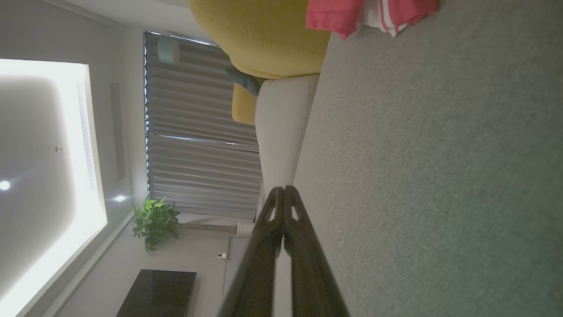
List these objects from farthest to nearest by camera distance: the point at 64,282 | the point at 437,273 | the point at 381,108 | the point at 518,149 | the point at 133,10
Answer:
the point at 64,282 → the point at 133,10 → the point at 381,108 → the point at 437,273 → the point at 518,149

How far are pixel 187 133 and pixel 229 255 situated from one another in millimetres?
2203

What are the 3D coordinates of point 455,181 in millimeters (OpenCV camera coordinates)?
(100, 3, 122)

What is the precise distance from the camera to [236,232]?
3.797m

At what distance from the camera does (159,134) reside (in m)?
3.736

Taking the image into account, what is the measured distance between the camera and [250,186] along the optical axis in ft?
14.295

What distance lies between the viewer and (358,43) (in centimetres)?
24.1

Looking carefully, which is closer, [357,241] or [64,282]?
[357,241]

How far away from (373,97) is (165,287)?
331.9 cm

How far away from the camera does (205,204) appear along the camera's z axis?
14.402 feet

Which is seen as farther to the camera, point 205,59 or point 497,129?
point 205,59

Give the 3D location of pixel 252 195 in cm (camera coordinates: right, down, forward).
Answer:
(-60.9, 40.4, 444.3)

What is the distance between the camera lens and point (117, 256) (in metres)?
3.041

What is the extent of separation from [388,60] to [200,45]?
388.2 cm

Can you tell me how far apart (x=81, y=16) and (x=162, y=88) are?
129.7 centimetres

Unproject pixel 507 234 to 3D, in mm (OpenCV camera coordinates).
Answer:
(107, 28, 98)

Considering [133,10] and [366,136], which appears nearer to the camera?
[366,136]

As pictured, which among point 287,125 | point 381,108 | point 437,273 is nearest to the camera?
point 437,273

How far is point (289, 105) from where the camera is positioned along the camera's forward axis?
2.465ft

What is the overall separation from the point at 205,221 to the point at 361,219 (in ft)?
14.360

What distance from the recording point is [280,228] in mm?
79

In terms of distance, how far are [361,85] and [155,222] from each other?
388.9 centimetres

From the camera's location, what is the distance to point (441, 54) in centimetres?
13.6
